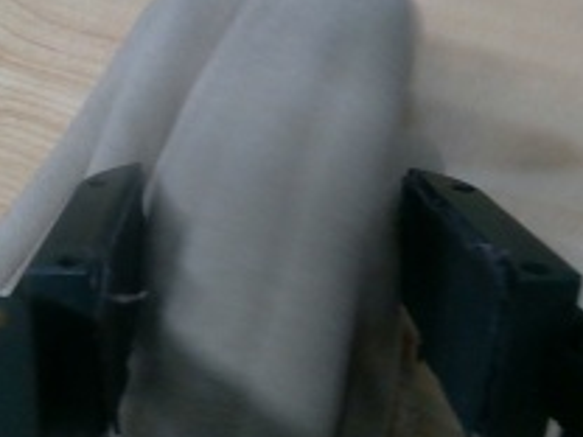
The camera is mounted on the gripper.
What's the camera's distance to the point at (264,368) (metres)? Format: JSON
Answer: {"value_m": 0.09}
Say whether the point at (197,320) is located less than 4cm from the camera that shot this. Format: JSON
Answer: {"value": false}
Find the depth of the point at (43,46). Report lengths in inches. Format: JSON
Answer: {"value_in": 6}
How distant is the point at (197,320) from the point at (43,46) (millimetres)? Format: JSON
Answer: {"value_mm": 114}
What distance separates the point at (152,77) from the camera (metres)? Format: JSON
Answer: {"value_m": 0.13}
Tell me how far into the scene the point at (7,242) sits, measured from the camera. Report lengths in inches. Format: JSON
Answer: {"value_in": 5}
